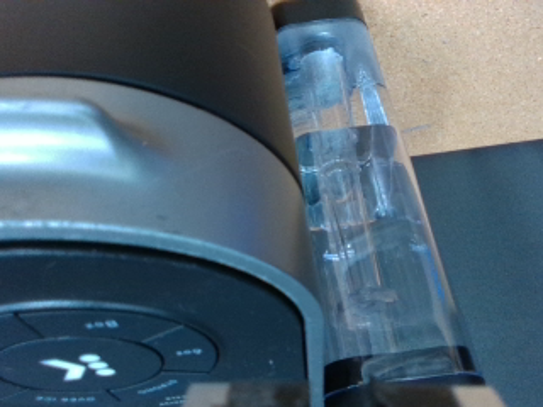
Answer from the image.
**If I drew a straight line from the surface at (x=9, y=85) to the surface at (x=318, y=46), how long would it be? Use cm. Round it. Digits only.**
32

**Less than 6 centimeters from the camera: is that where the surface at (x=38, y=163) is?**
No.

**At what distance from the camera does the surface at (x=472, y=163) appear? Use cm. Round it. Digits only.**
56

